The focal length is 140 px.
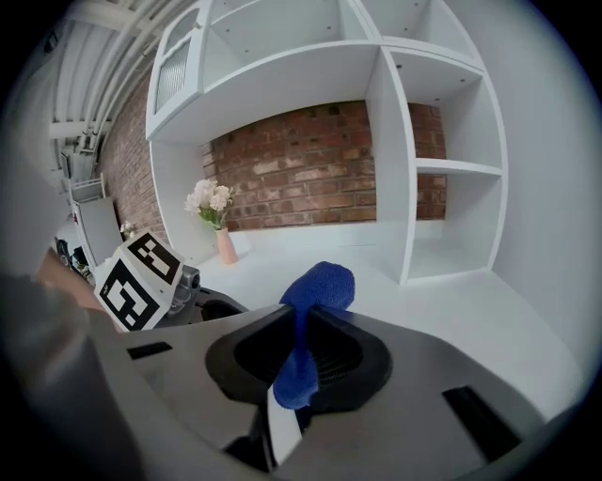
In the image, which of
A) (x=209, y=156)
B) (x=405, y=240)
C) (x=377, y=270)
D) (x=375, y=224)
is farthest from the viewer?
(x=209, y=156)

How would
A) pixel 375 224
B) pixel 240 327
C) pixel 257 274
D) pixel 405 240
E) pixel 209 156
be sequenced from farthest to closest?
pixel 209 156, pixel 375 224, pixel 257 274, pixel 405 240, pixel 240 327

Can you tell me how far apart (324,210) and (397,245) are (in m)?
0.332

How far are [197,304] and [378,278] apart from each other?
352mm

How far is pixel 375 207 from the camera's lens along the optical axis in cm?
51.6

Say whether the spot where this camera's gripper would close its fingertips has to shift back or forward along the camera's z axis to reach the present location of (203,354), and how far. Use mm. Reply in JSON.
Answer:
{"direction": "back", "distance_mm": 67}

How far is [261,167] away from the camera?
557 millimetres

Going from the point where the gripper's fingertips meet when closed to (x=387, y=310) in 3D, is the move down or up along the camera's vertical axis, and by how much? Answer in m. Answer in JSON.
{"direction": "down", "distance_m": 0.082}

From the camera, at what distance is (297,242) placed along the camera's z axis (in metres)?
0.545

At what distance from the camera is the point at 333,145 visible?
18.58 inches

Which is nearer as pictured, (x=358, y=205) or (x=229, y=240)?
(x=229, y=240)

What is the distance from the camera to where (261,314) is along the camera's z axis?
3.29 inches

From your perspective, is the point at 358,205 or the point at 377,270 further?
the point at 358,205

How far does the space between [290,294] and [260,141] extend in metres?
0.627

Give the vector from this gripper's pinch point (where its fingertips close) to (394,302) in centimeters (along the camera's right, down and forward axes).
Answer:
(18.4, 7.4, 12.7)

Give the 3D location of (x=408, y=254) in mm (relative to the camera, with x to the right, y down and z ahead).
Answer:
(213, 36, 248)

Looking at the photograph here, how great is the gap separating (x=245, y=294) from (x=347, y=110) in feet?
2.264

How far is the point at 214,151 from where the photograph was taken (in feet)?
1.869

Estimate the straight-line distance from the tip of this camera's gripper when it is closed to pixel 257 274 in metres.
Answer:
0.328

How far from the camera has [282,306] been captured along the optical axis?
9.7 cm

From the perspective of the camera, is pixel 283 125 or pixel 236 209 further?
pixel 236 209

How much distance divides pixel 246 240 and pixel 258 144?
419 mm

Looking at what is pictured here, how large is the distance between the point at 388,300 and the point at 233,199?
0.705m

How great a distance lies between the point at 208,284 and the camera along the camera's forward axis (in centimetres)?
37.5

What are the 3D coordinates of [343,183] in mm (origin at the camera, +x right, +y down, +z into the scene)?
(155, -201, 515)

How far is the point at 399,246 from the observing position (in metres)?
0.277

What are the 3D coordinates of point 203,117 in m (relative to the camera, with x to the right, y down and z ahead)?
(-0.314, -0.374, 0.316)
